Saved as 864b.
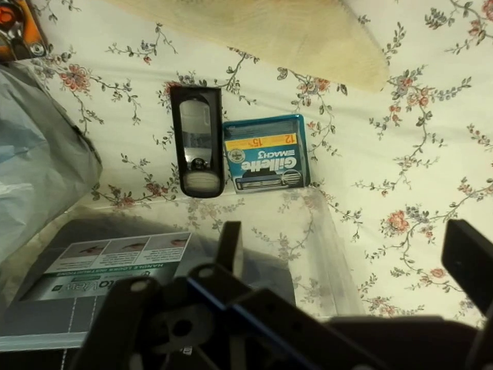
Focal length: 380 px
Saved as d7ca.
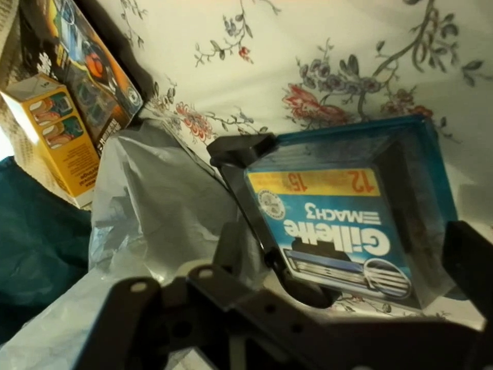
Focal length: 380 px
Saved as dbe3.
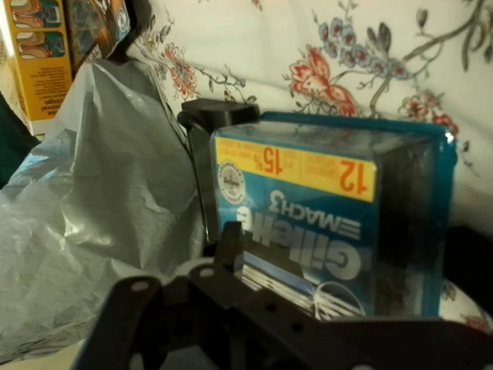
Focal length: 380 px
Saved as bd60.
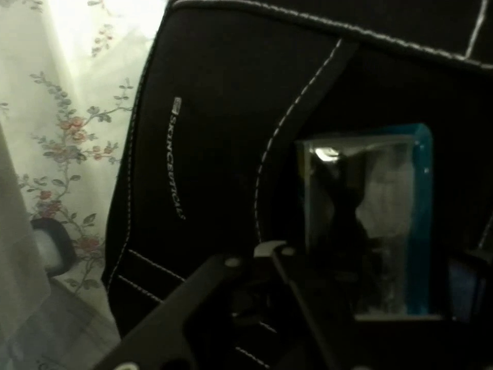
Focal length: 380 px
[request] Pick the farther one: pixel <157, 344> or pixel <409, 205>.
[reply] pixel <409, 205>
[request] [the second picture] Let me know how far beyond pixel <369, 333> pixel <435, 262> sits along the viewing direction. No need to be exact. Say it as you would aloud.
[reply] eighty-four millimetres
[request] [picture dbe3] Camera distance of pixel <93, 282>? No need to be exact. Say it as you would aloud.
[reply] two hundred thirty-five millimetres
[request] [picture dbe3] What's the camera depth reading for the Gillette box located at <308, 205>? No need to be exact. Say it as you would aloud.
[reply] one hundred thirty-three millimetres
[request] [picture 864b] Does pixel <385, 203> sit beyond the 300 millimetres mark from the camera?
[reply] yes
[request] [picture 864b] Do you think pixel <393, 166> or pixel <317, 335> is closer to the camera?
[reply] pixel <317, 335>
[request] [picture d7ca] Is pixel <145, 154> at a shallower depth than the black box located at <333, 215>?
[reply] no
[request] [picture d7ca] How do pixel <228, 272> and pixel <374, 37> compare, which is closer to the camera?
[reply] pixel <228, 272>
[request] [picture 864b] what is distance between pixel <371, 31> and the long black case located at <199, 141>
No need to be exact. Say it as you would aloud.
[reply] two hundred thirty-eight millimetres
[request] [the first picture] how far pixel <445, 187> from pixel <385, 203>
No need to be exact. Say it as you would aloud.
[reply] seventy-eight millimetres
